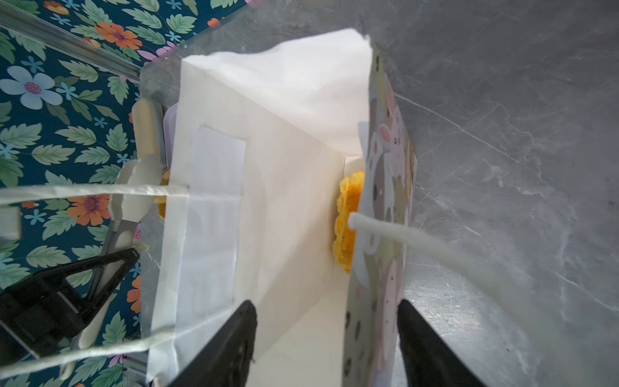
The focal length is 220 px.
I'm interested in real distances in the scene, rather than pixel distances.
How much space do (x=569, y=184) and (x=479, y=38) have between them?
8.05 inches

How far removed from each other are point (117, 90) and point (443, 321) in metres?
0.966

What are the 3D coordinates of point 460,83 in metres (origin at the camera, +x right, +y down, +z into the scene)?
(0.188, -0.134, 0.299)

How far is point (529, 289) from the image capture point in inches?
10.17

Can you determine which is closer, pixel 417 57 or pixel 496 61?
pixel 496 61

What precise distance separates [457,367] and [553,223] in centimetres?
30.1

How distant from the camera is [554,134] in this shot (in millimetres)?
256

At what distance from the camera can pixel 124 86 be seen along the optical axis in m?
0.668

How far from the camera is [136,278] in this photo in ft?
2.104

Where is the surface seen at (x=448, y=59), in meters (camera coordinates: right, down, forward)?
(0.176, -0.169, 0.307)

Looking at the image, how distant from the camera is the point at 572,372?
240 millimetres

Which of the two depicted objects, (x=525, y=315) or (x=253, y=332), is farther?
(x=525, y=315)

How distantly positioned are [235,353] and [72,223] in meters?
0.760

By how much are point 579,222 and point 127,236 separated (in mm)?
546

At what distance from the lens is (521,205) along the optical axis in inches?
10.46

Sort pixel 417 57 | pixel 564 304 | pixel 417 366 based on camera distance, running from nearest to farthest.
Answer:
pixel 417 366 → pixel 564 304 → pixel 417 57

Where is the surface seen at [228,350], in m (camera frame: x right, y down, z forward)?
(-0.031, 0.049, 0.070)

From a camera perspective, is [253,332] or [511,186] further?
[511,186]

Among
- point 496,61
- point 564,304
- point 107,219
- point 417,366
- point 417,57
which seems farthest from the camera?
point 107,219

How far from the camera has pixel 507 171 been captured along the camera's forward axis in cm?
27.3

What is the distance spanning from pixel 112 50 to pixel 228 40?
388mm

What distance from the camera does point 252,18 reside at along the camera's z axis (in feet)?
1.524

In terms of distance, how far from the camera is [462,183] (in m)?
0.292
